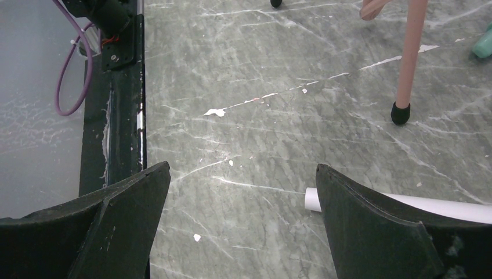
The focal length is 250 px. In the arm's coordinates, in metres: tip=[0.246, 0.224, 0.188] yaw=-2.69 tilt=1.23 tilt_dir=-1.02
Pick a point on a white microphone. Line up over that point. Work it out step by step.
White microphone: at (447, 208)
Spot straight below the gripper: (284, 200)
Offset right in the picture ≈ 0.159 m
Offset up in the picture ≈ -0.016 m
Picture right, in the arm's axes = (cos(yaw), sin(yaw)) = (cos(-2.69), sin(-2.69)) = (-0.900, -0.436)
Picture up, in the arm's axes = (-sin(yaw), cos(yaw)) = (0.436, -0.900)
Move = offset right · picture right + offset up · picture up = 0.159 · (-0.900, -0.436) + (-0.016) · (0.436, -0.900) = (-0.150, -0.055) m
New position = tip + move = (0.246, 0.224) + (-0.150, -0.055) = (0.096, 0.169) m
Distance to move = √((-0.150)² + (-0.055)²) = 0.160 m
Lined up already (within 0.02 m)? 0.160 ≥ 0.02, so no
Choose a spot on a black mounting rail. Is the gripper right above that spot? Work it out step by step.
Black mounting rail: at (113, 116)
Spot straight below the gripper: (284, 200)
Offset right in the picture ≈ -0.288 m
Offset up in the picture ≈ 0.146 m
Picture right, in the arm's axes = (cos(yaw), sin(yaw)) = (cos(-2.69), sin(-2.69)) = (-0.900, -0.436)
Picture up, in the arm's axes = (-sin(yaw), cos(yaw)) = (0.436, -0.900)
Move = offset right · picture right + offset up · picture up = -0.288 · (-0.900, -0.436) + 0.146 · (0.436, -0.900) = (0.323, -0.006) m
New position = tip + move = (0.246, 0.224) + (0.323, -0.006) = (0.569, 0.218) m
Distance to move = √(0.323² + (-0.006)²) = 0.323 m
Lined up (within 0.02 m)? 0.323 ≥ 0.02, so no
